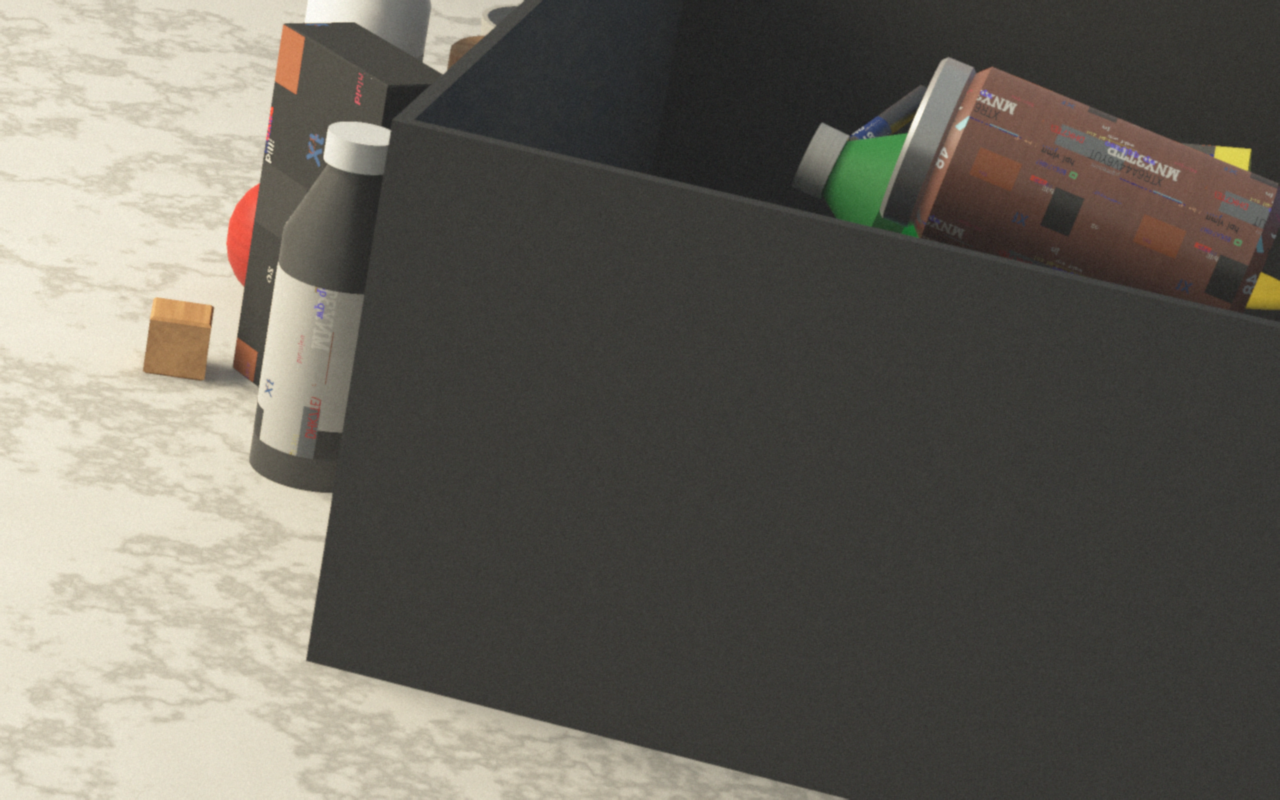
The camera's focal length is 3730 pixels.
1. Please report the distance between the lens and the bottle at [318, 313].
~5.1 ft
2. When you look at this picture and think about how far things are from the camera, which would you say is nearer, point [549, 552] or the battery at [893, 117]?
Point [549, 552]
3. checking depth order, point [218, 2] or the jar at [1078, 191] nearer the camera?
The jar at [1078, 191]
4. In the actual world, the battery at [893, 117] is how far from point [218, 2]?
~2.4 ft
5. Measure the straight-line distance from point [910, 28] to point [516, 461].
~2.0 ft
